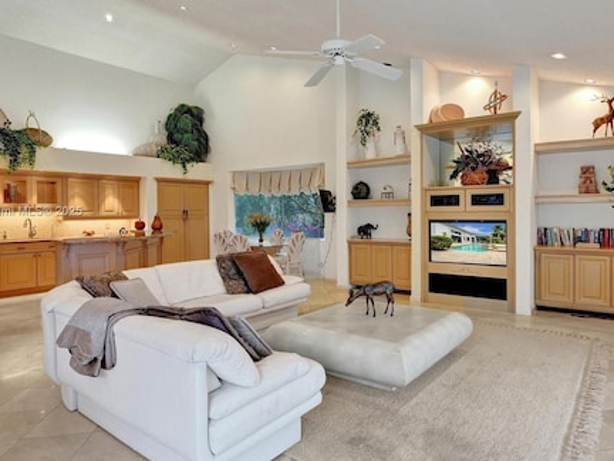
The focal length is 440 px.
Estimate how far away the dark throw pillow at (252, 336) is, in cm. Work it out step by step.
Endpoints: (229, 316), (265, 357)
Real size ≈ 30.7 cm
Size in pixels = sqrt((265 - 229)^2 + (357 - 316)^2) = 55 px
Distance from the camera = focal length * real size / size in pixels = 440 * 30.7 / 55 = 245.6 cm
